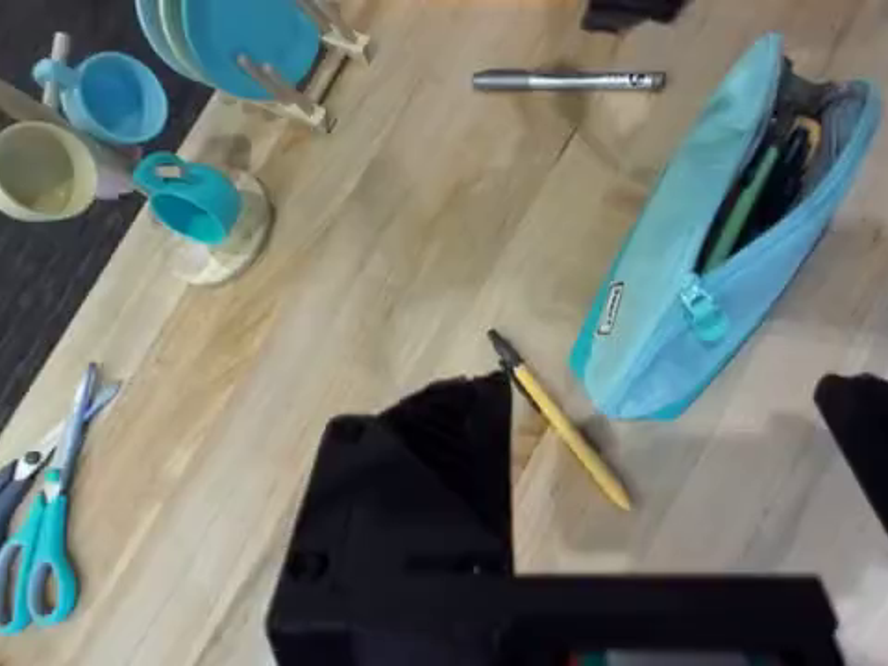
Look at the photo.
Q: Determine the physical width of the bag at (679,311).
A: Best guess: 9.1 cm.
